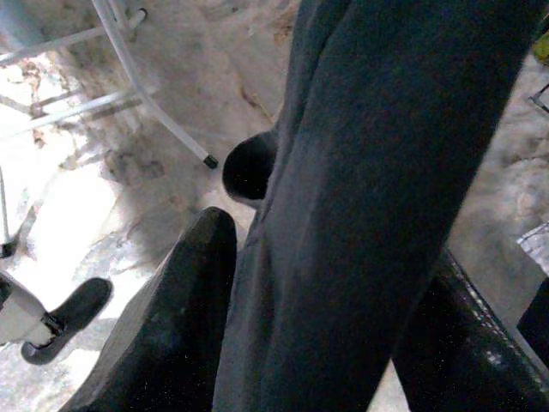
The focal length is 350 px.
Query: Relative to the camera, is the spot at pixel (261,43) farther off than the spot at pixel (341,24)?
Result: Yes.
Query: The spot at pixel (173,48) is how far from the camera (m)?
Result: Looking through the camera, the spot at pixel (173,48) is about 0.959 m away.
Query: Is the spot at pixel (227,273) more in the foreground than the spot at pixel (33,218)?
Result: Yes.
